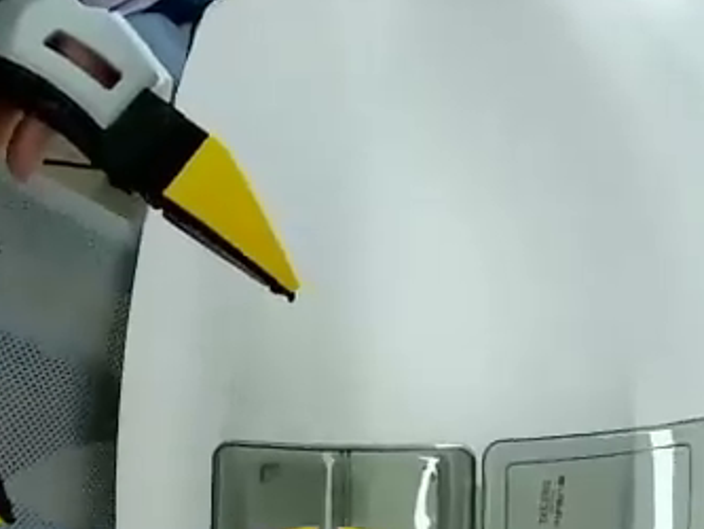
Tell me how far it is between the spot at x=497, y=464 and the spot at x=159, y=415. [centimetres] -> Close to 18.7 cm.
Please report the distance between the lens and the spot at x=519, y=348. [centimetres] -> Its depth is about 24.2 cm.
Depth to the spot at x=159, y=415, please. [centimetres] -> Somewhere near 23.1 cm.
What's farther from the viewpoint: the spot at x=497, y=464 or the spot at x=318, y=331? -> The spot at x=318, y=331, it's more distant.
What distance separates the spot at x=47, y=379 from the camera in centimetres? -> 21.3 cm, roughly.
